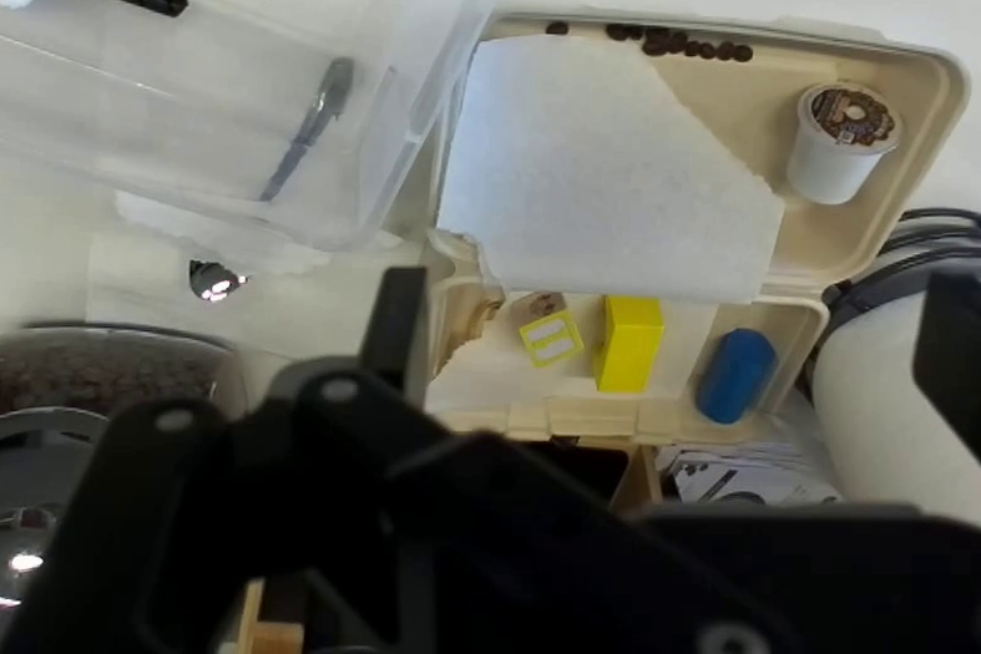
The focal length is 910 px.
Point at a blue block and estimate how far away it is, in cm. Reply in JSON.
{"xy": [737, 375], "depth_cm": 55.7}
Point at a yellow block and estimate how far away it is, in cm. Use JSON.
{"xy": [630, 346], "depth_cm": 52.4}
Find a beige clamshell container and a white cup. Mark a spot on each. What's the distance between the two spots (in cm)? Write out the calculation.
Beige clamshell container: at (742, 100), depth ≈ 46.4 cm
White cup: at (835, 150), depth ≈ 43.7 cm
Gap across the image ≈ 4.6 cm
Depth gap = 46.4 - 43.7 = 2.7 cm
Distance = √(gap across the image² + depth gap²) = √(4.6² + 2.7²) = 5.3 cm
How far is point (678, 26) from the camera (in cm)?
42.7
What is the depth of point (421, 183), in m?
0.49
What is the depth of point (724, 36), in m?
0.44
